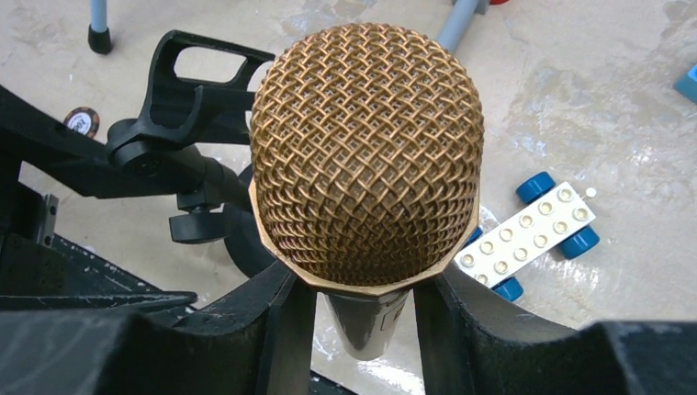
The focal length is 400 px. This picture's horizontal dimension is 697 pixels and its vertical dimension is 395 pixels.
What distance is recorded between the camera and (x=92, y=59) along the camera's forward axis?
42.1 cm

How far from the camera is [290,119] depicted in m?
0.074

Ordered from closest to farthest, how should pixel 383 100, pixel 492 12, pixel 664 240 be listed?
pixel 383 100, pixel 664 240, pixel 492 12

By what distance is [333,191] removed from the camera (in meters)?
0.071

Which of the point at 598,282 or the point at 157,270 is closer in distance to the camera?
the point at 598,282

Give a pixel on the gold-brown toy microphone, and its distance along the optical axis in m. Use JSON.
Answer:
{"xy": [367, 155], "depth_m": 0.070}

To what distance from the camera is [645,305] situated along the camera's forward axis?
26.3 cm

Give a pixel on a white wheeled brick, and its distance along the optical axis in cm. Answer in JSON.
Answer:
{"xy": [530, 238], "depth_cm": 26.3}

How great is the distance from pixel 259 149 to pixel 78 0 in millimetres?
501

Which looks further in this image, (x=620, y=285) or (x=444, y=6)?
(x=444, y=6)

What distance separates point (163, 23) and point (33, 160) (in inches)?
9.72

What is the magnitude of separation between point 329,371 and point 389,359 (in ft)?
0.156

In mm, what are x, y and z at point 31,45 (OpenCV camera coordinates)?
(-341, -164, 444)

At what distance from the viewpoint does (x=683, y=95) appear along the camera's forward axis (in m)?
0.286

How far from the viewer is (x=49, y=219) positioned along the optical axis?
0.845 ft

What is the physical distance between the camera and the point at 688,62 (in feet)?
0.953

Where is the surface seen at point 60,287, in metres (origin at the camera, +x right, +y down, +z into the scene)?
(-0.174, 0.055, 0.248)

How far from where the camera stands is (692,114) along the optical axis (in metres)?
0.282

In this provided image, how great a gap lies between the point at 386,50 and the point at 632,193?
11.37 inches
